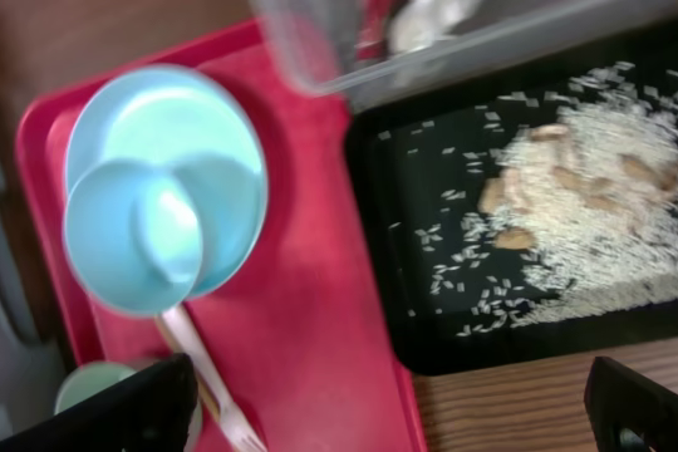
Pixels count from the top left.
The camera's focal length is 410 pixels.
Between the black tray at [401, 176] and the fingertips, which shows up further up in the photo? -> the black tray at [401, 176]
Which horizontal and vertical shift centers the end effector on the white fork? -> 13.4 cm left, 23.4 cm down
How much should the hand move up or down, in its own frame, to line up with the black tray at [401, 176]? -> 2.3 cm down
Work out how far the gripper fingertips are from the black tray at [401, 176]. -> 22.4 cm
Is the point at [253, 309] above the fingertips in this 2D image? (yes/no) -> yes
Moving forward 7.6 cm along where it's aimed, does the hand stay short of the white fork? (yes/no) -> yes
